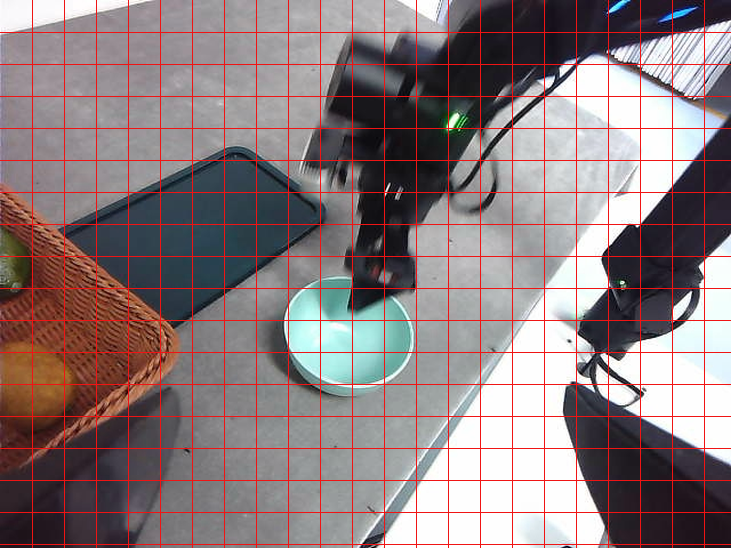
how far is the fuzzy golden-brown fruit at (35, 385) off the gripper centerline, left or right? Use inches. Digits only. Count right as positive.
-9.7

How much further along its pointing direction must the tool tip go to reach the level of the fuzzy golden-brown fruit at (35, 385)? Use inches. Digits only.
8.7

